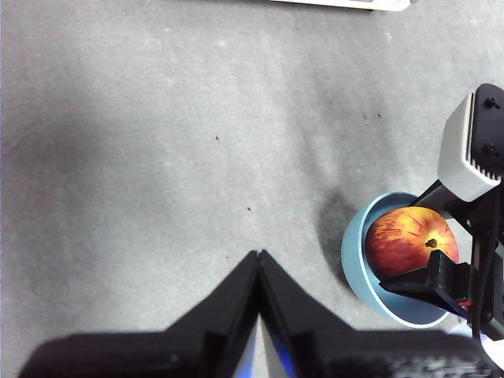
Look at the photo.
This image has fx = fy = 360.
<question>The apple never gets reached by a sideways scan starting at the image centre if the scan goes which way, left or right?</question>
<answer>Left.</answer>
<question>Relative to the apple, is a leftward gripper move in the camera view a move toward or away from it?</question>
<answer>Away from.</answer>
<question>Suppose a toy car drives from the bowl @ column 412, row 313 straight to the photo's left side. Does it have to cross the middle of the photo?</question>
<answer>Yes.</answer>
